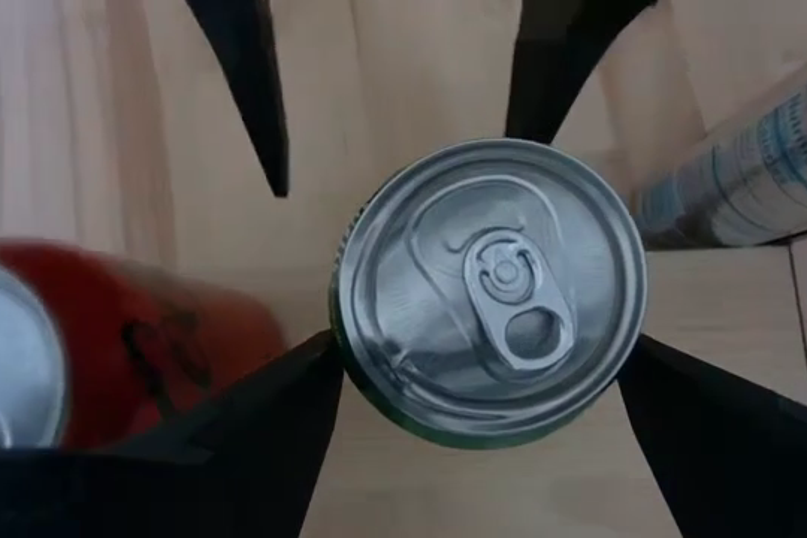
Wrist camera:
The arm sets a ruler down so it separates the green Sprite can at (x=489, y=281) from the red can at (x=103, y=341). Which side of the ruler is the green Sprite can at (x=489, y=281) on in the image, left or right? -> Right
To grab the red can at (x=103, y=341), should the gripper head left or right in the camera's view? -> Left
